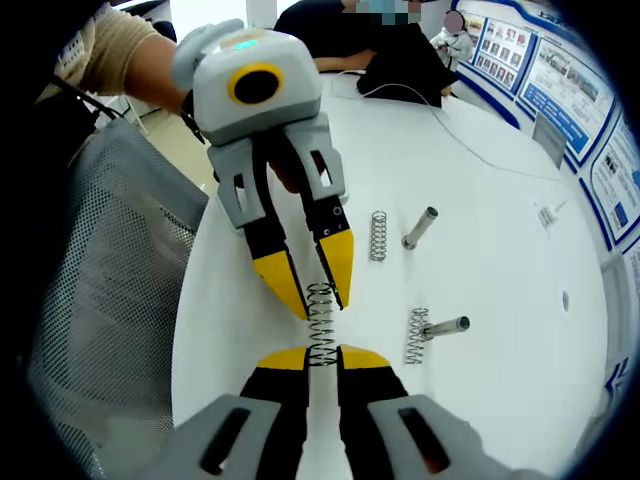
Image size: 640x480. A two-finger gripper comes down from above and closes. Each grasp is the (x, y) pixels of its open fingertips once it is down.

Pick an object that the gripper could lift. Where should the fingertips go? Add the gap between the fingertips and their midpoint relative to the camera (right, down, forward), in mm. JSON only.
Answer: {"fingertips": [[398, 225], [437, 235]], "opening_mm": 43, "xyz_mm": [90, -16, 187]}

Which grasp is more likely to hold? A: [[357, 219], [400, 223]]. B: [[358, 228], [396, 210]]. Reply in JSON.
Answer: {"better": "B", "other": "blocked"}

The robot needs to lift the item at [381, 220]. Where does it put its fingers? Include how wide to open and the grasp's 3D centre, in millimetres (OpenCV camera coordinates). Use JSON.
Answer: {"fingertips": [[358, 233], [398, 210]], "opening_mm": 60, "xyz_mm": [60, -28, 221]}

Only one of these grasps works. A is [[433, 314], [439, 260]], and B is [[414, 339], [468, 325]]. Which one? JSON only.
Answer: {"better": "B", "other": "finger_hits_object"}

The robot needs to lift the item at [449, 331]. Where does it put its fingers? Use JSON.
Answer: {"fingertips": [[438, 358], [447, 300]]}

